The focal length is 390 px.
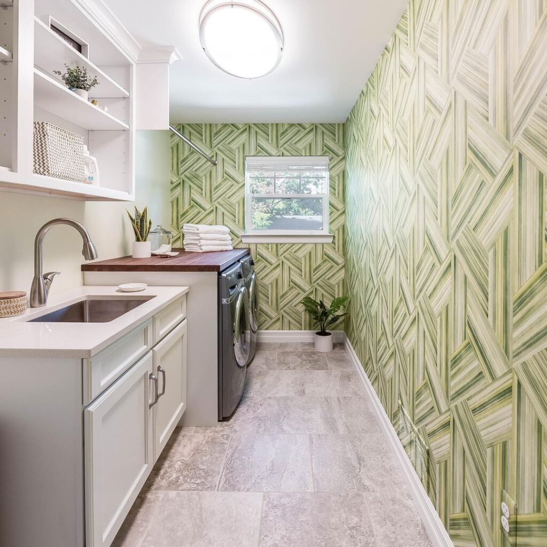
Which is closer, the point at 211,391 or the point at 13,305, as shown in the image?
the point at 13,305

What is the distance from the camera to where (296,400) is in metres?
2.66

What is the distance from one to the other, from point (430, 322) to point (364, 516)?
824 millimetres

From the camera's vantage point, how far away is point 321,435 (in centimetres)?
221

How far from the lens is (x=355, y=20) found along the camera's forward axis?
6.80ft

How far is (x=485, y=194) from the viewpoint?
113 centimetres

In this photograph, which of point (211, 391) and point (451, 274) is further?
point (211, 391)

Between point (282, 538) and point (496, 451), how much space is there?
86cm

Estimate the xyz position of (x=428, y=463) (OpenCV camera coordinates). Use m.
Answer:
(0.63, 0.77, 1.57)

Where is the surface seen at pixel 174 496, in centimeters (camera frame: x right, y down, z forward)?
(-43, 96, 168)

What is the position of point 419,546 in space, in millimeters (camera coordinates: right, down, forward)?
(534, 999, 1422)

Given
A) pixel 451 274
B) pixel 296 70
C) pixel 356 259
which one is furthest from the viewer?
pixel 356 259

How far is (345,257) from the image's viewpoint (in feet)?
13.4

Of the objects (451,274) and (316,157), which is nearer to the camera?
(451,274)

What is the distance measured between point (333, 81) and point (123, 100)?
5.02 ft

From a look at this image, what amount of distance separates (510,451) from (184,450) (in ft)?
5.14

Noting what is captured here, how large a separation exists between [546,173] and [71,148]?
1721 mm

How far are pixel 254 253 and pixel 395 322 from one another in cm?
222

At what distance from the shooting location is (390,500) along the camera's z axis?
1.67m

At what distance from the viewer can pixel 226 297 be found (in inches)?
90.5

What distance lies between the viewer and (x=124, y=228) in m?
2.92

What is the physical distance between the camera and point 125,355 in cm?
139

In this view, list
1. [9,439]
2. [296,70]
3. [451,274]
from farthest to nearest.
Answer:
[296,70], [451,274], [9,439]
